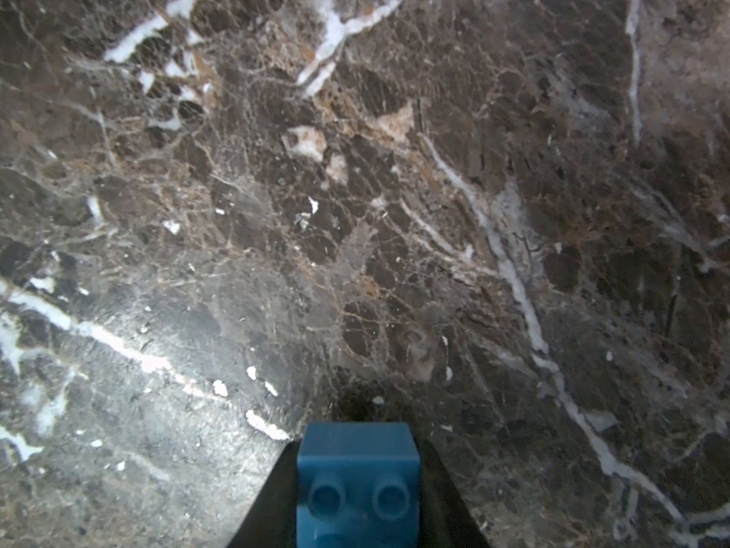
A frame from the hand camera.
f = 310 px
Looking at this photo, what's the depth of the spot at (273, 367)? Report lengths in millimeters.
Answer:
around 117 mm
Along the viewing direction, how far away is the spot at (354, 319)? Report lengths in millimeters.
Answer:
around 120 mm
Guess how far the spot at (454, 491) is from the lens. Report lengths in millimeters.
Answer:
around 70 mm
does the camera sit more than 200 mm from the spot at (496, 365)
Answer:
no
Determine the distance from the spot at (273, 367) to the spot at (429, 257). Report lengths in millimeters.
Answer:
around 73 mm
